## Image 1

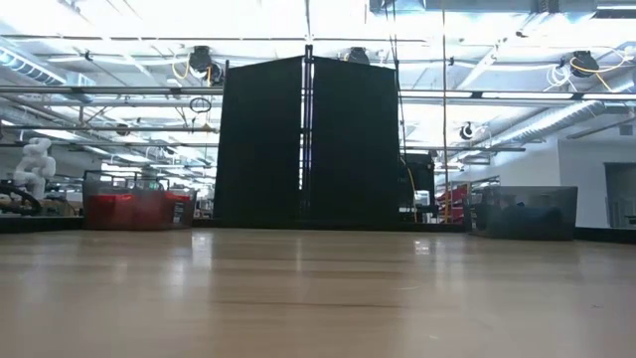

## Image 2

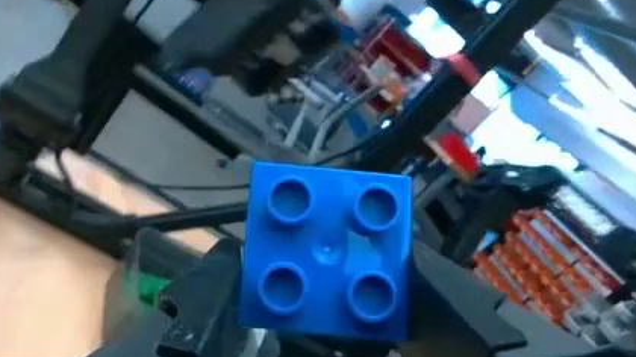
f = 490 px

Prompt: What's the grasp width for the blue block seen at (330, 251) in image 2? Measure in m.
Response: 0.031

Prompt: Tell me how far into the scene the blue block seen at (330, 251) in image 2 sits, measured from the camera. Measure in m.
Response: 0.092

